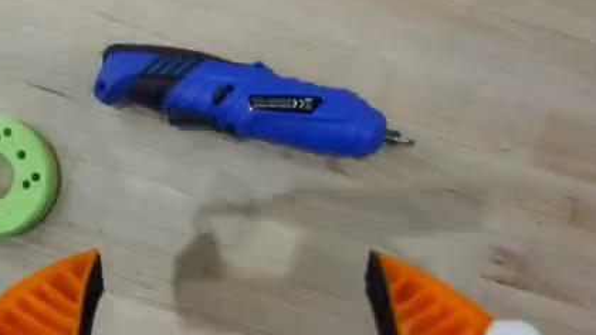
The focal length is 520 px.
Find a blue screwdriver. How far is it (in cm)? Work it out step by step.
Position in the image: (241, 100)
Edge pixels: (100, 70), (388, 128)
Span in the image = sqrt((388 - 100)^2 + (128 - 70)^2) = 294 px
True span ≈ 20.2 cm
Distance = focal length * true span / span in the image = 520 * 20.2 / 294 = 35.7 cm
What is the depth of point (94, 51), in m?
0.39
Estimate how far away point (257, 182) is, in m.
0.39
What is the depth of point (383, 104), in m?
0.39
